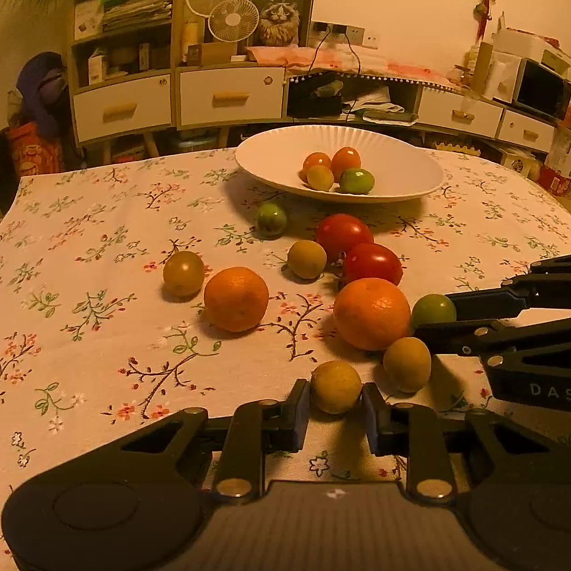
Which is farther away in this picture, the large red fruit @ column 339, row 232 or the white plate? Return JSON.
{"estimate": "white plate"}
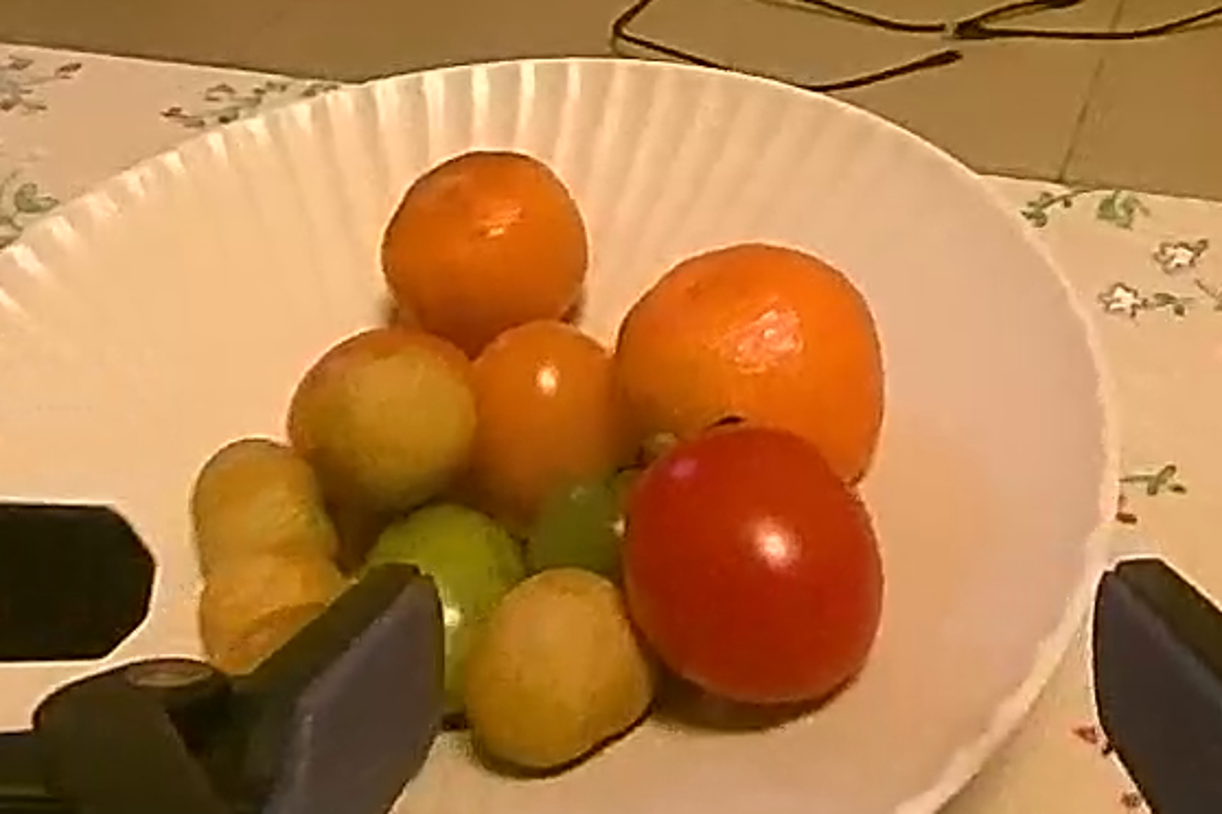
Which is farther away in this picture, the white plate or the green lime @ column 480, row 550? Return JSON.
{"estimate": "white plate"}
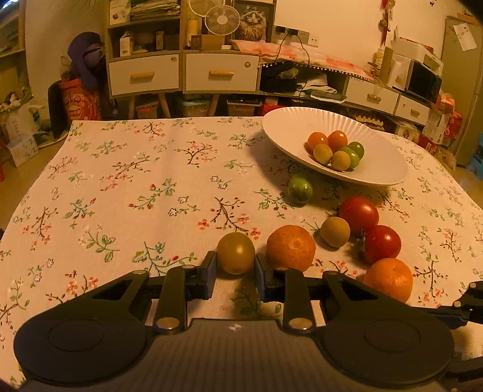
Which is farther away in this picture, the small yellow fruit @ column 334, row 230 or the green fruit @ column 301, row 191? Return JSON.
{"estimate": "green fruit"}
